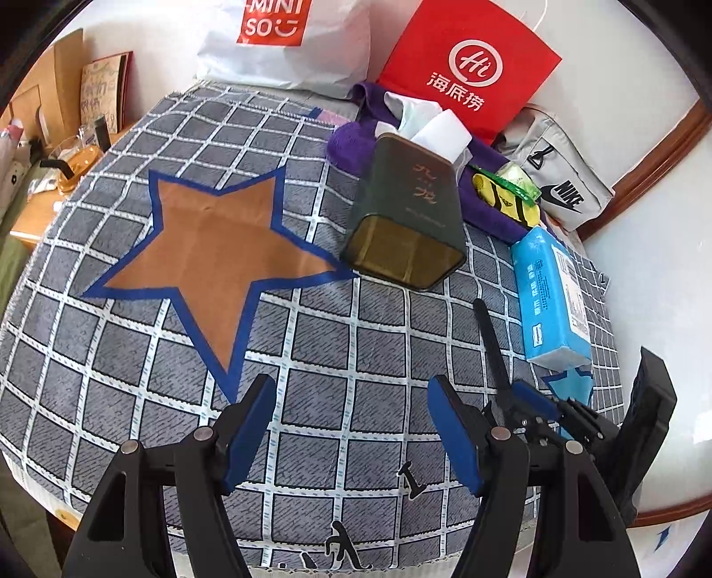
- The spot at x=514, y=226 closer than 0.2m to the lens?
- no
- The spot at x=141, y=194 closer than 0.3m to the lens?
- yes
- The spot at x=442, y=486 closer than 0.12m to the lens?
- no
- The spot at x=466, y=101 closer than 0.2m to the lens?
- no
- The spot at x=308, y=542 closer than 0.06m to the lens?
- no
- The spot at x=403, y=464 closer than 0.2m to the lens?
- yes
